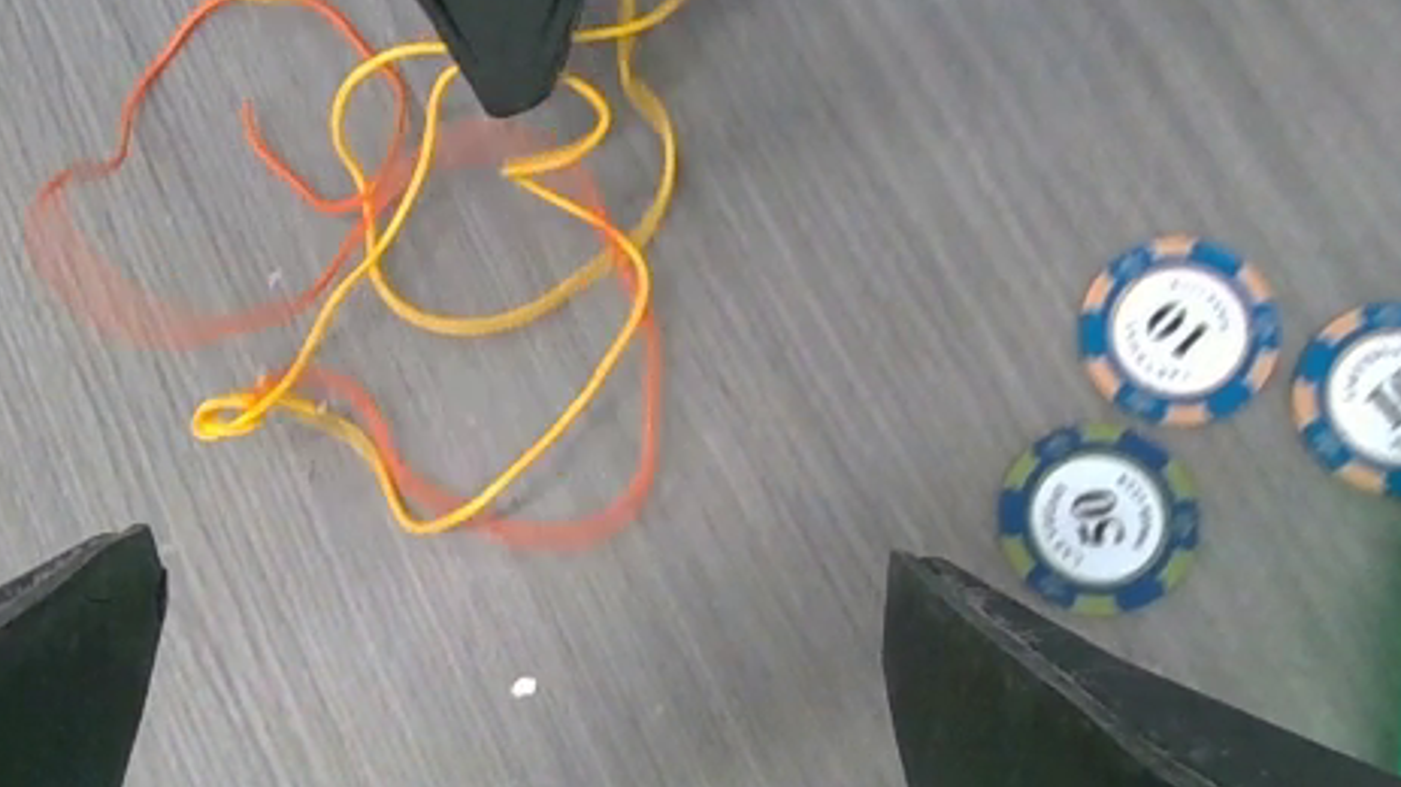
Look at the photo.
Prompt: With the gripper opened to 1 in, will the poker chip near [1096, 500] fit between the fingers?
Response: nope

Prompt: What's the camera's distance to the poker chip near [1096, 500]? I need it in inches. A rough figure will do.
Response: around 11 in

